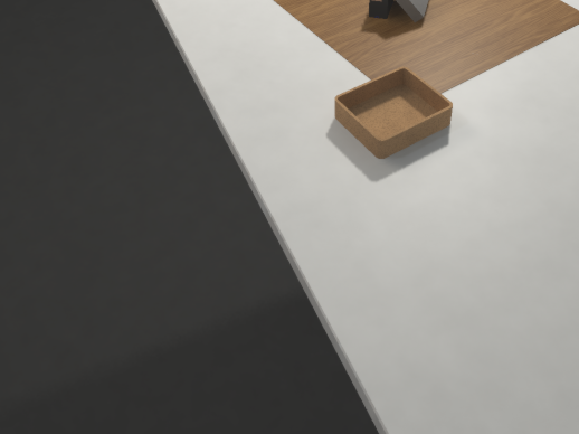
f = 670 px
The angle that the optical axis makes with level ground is 49 degrees.
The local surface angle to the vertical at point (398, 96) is 90 degrees.
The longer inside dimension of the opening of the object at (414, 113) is 11.8 centimeters.
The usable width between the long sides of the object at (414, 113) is 10.2 centimeters.
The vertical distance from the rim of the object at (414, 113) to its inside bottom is 2.9 centimeters.
